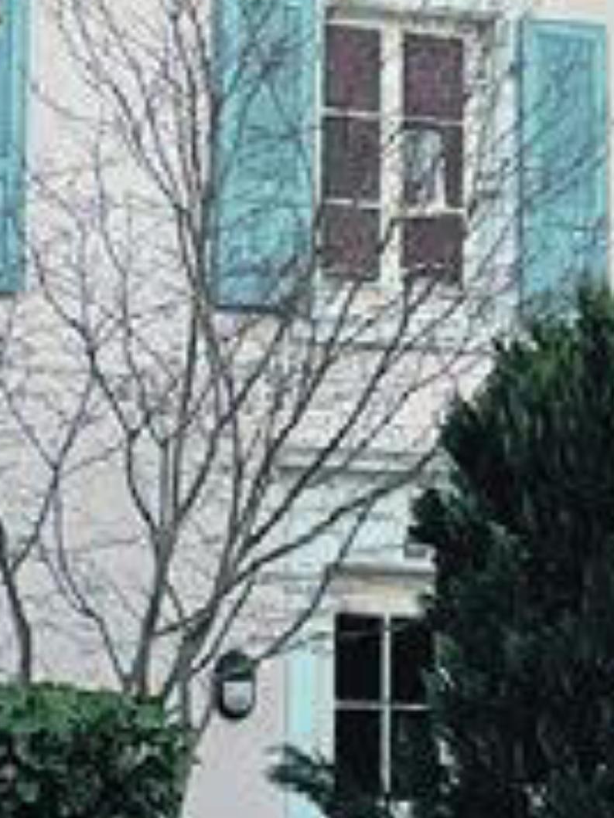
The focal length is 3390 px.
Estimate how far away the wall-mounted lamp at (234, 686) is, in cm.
1560.9
